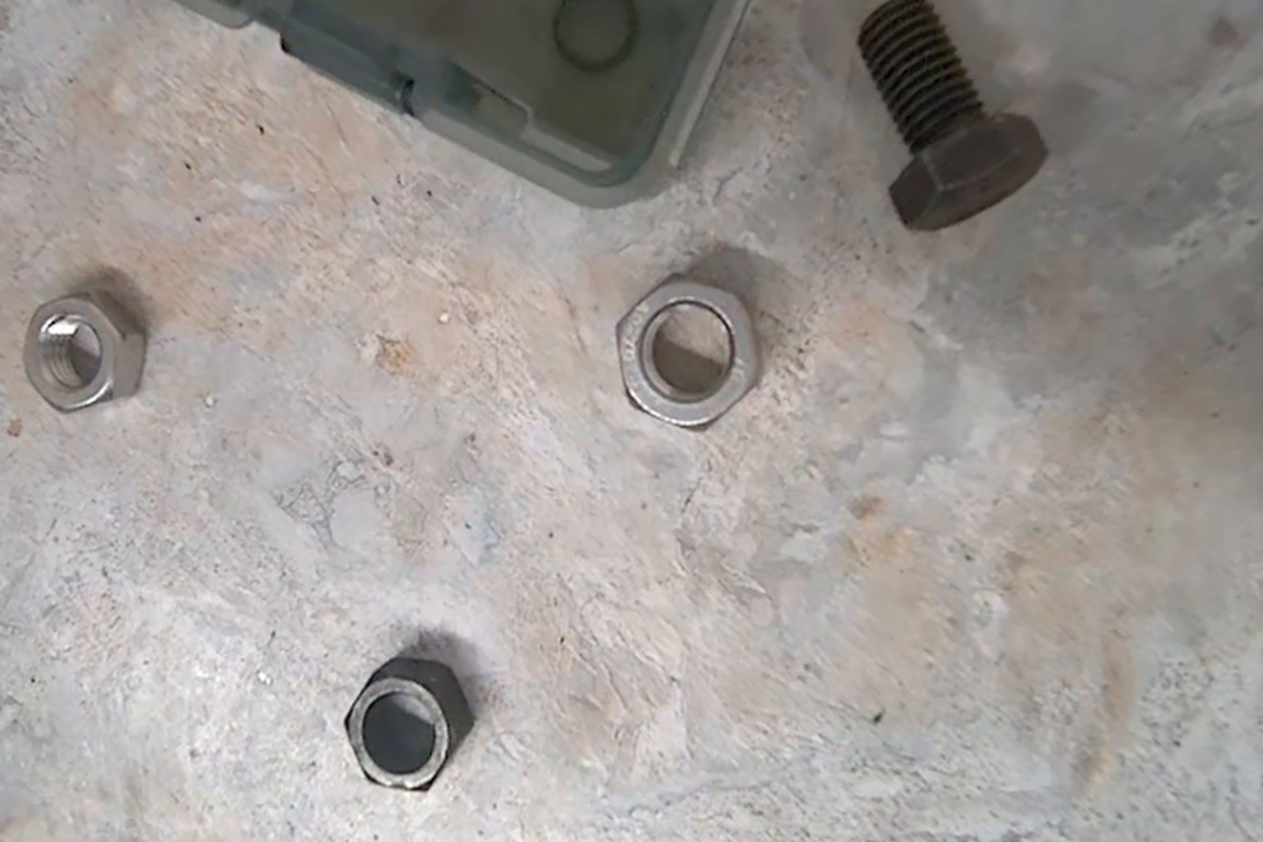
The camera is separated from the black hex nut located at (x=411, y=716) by 0.23 metres.
